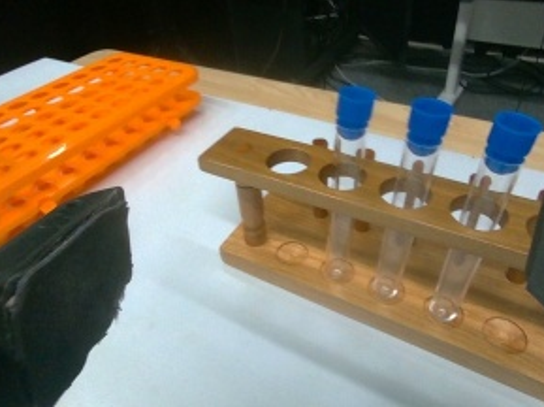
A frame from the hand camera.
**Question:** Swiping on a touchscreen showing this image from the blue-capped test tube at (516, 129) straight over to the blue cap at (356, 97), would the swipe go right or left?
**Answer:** Left

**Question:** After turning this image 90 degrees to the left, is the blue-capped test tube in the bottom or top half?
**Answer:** Top

